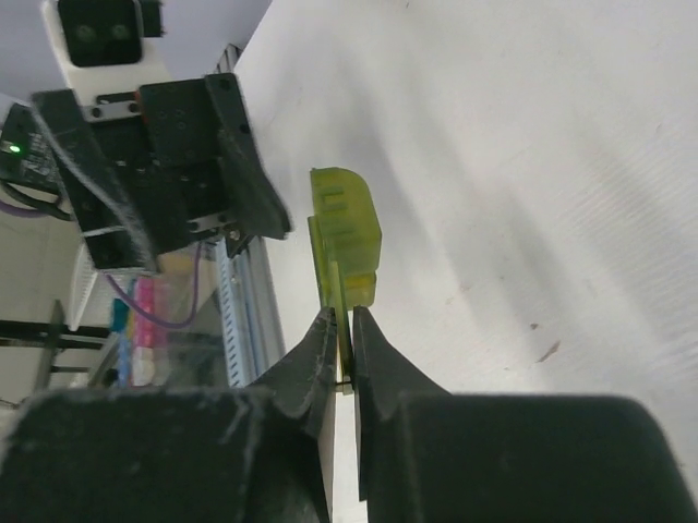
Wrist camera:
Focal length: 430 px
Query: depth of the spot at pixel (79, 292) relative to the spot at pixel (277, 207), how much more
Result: 792 mm
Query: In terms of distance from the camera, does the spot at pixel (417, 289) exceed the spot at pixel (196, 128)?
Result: yes
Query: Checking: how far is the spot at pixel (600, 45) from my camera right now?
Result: 239 mm
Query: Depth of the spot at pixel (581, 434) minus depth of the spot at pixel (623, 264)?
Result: -178 mm
